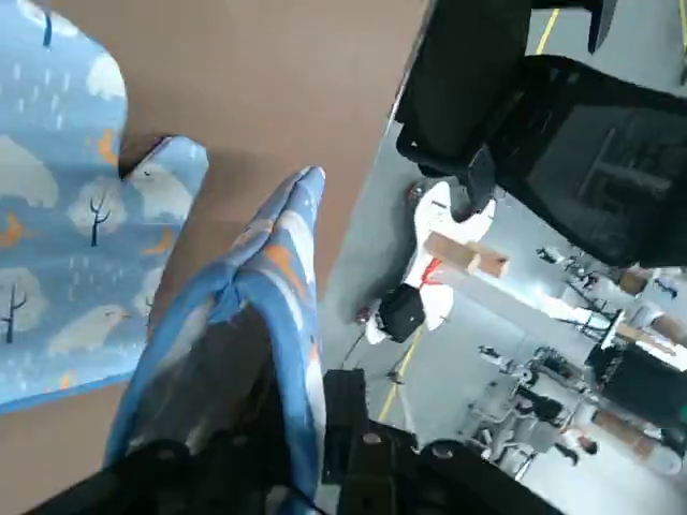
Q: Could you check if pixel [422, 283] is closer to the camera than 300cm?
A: Yes
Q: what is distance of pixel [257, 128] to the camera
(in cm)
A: ~35cm
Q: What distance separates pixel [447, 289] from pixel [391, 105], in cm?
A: ~196cm
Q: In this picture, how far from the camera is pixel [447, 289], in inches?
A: ~91in
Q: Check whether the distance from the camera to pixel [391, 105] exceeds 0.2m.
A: Yes
